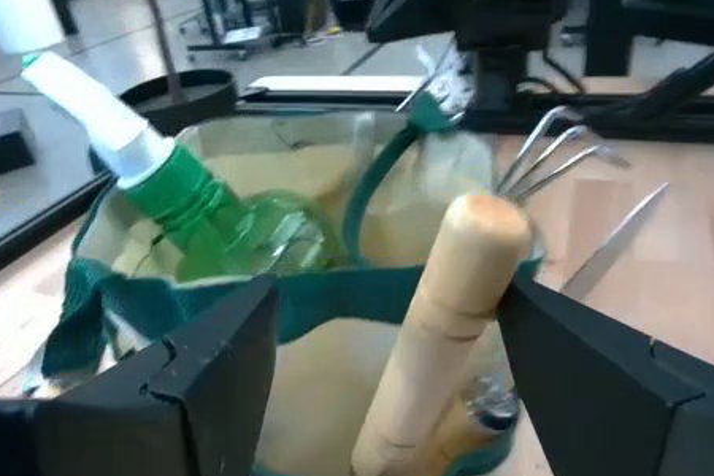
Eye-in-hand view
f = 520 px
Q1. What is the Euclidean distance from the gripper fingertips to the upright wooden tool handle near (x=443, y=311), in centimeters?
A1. 1.3 centimeters

